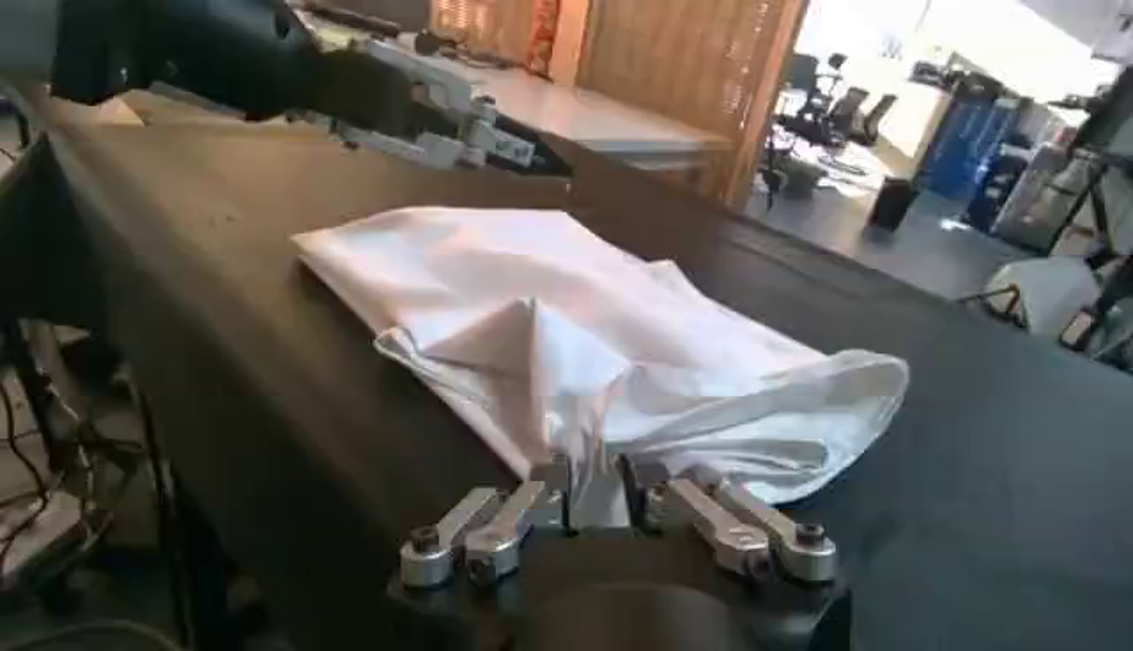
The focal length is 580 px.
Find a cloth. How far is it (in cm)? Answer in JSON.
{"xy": [563, 338], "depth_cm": 25.8}
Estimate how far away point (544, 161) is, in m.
0.268
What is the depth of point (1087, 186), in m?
2.823
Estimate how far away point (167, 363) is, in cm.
31.5
